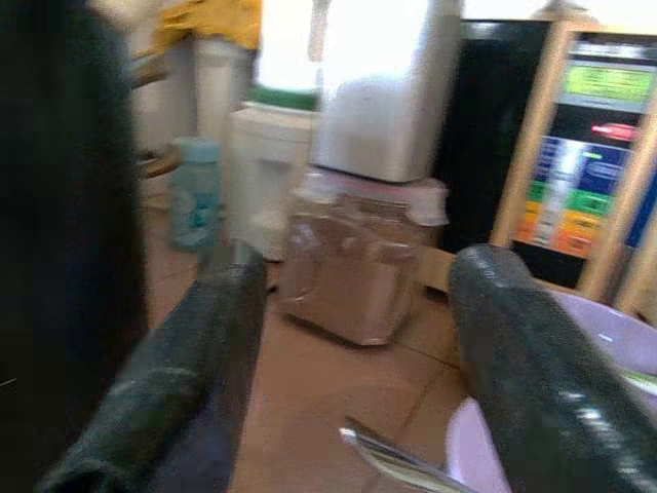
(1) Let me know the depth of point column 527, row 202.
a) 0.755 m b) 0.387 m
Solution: b
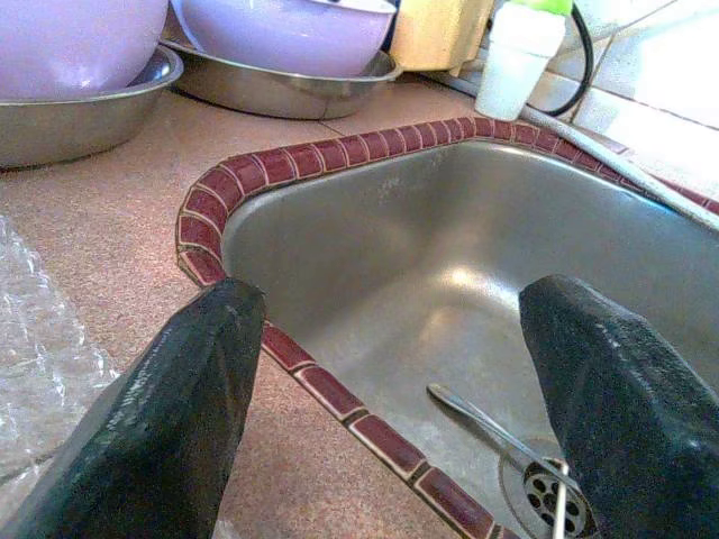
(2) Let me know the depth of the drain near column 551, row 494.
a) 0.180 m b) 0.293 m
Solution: b
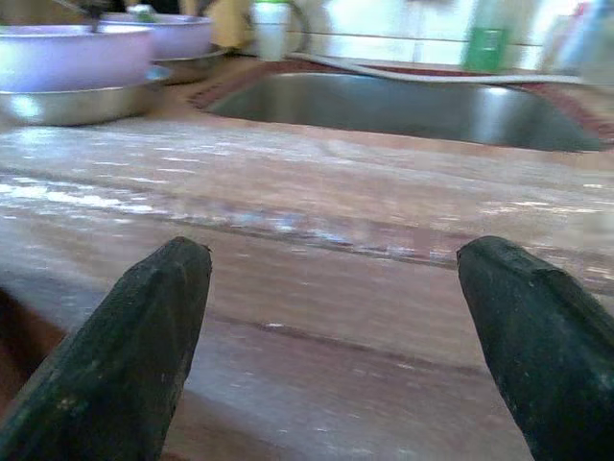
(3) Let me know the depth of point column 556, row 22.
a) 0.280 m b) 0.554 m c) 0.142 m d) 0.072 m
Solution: b
